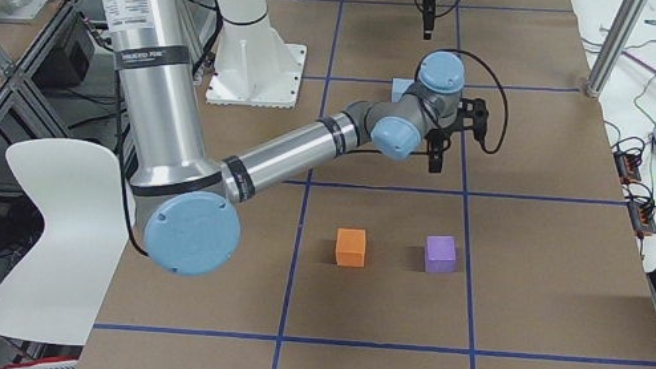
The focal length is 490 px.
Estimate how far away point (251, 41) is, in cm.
131.8
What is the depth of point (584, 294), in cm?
108.0
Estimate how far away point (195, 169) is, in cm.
62.7
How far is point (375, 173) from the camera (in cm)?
126.9
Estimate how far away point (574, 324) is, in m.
1.037
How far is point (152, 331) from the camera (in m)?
1.028
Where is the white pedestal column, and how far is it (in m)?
(252, 63), 1.364 m
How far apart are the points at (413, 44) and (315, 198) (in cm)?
66.3
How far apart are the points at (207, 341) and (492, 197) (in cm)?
73.9
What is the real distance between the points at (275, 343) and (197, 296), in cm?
20.8
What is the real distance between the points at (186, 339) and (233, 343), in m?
0.097
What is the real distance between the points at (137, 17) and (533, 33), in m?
1.349
